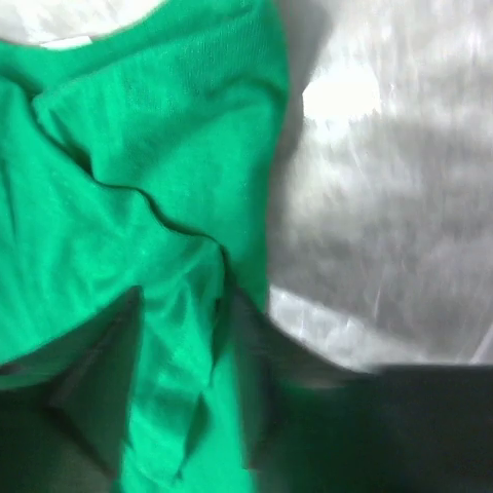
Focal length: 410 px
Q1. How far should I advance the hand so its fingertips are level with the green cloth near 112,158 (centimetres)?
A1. 5.5 centimetres

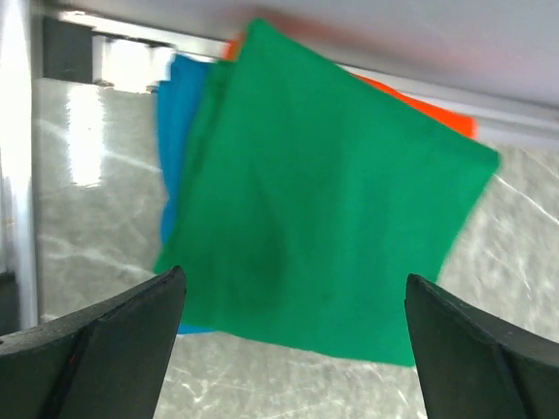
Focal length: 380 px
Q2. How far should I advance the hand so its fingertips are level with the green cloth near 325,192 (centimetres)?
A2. 12.6 centimetres

